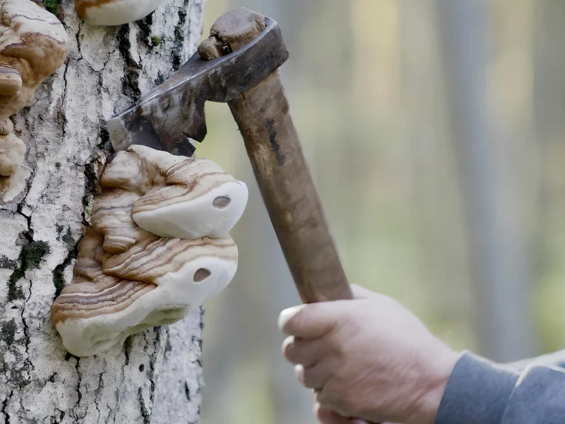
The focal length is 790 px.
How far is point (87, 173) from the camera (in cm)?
57.5
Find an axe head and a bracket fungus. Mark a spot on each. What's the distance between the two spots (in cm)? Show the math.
Axe head: at (200, 87), depth ≈ 57.7 cm
Bracket fungus: at (149, 248), depth ≈ 53.1 cm
Difference across the image ≈ 12.0 cm
Depth difference = 57.7 − 53.1 = 4.6 cm
Straight-line distance = √(difference across the image² + depth difference²) = √(12.0² + 4.6²) = 12.9 cm
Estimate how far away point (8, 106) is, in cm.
52.5
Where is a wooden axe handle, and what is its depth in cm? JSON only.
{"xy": [289, 192], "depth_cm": 62.4}
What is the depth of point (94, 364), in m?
0.577
